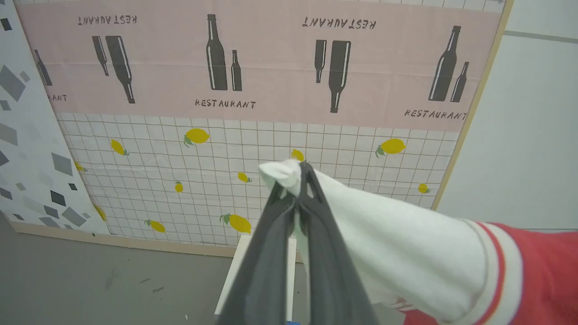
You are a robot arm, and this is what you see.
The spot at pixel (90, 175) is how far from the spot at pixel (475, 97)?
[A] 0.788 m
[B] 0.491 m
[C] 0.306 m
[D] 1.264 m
D

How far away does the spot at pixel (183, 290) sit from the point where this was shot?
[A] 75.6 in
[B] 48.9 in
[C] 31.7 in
C

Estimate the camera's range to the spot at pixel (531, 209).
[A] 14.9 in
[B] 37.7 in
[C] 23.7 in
B

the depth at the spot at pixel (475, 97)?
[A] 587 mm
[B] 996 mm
A

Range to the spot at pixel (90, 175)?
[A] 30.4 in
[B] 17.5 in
A

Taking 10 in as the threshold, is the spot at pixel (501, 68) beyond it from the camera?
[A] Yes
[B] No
A

